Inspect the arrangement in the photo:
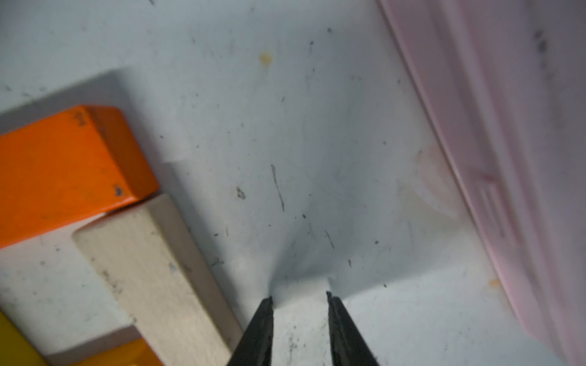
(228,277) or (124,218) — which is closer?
(124,218)

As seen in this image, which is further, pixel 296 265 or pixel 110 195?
pixel 296 265

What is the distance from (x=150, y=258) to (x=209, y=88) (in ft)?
0.202

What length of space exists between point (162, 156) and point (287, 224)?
5.5 cm

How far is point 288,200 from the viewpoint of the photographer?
0.284 ft

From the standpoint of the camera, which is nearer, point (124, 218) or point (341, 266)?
point (124, 218)

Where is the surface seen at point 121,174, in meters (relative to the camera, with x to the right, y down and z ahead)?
(-0.056, -0.004, 0.066)

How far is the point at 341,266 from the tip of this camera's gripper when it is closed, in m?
0.027

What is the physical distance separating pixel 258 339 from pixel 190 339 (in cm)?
3.8

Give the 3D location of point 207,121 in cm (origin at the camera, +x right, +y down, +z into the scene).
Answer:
(-3.3, -2.3, 7.6)

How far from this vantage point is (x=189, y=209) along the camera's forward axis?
3.35 inches

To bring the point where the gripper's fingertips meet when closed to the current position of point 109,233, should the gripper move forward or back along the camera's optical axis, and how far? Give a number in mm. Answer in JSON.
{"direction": "back", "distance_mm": 23}

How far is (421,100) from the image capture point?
0.254 feet

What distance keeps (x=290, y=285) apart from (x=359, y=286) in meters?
0.033

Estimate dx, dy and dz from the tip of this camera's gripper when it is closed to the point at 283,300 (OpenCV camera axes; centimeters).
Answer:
(-0.6, 0.0, 0.5)

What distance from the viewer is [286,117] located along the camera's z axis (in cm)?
7.7

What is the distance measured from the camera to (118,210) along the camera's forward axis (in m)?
0.074

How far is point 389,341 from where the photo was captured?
0.110 metres

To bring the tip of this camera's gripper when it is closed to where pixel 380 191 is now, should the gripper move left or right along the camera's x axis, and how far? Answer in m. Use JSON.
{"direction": "right", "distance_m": 0.036}

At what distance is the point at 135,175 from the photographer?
71 mm

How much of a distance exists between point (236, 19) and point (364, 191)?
75 millimetres

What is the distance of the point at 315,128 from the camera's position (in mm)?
79

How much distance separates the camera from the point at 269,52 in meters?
0.072

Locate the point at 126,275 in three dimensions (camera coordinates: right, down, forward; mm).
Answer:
(-63, 30, 77)

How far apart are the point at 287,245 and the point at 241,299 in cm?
3.5
